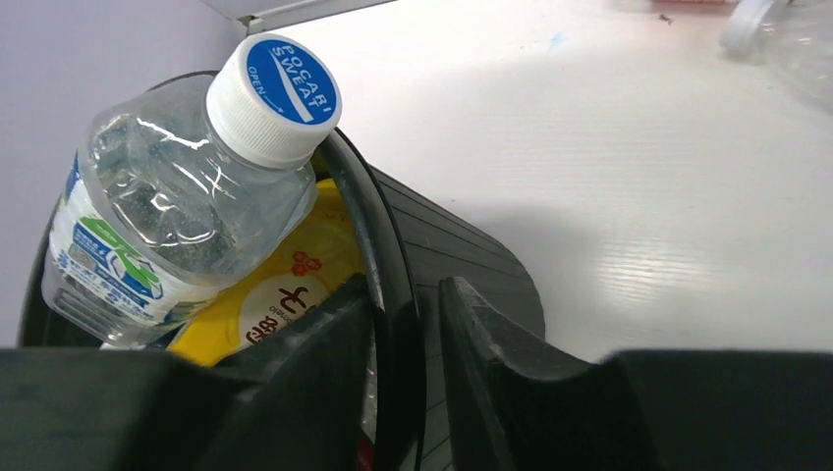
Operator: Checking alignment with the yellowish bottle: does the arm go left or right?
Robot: left
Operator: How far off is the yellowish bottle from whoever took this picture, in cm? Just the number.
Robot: 19
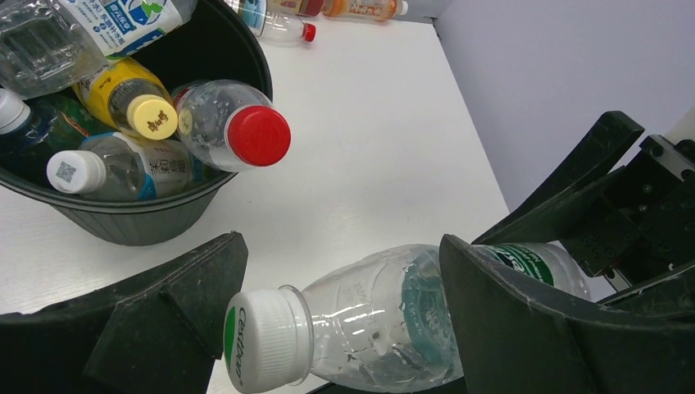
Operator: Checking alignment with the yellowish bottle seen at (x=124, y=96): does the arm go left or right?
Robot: left
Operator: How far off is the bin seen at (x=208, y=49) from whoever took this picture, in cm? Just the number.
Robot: 38
